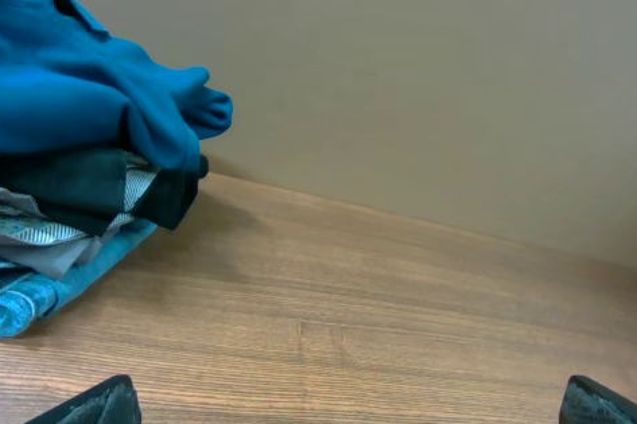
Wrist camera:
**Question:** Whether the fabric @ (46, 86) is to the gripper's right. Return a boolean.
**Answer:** False

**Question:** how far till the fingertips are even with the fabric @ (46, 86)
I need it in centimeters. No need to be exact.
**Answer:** Approximately 21 cm

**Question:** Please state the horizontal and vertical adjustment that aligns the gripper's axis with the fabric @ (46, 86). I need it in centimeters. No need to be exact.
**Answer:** Left: 19 cm; up: 4 cm

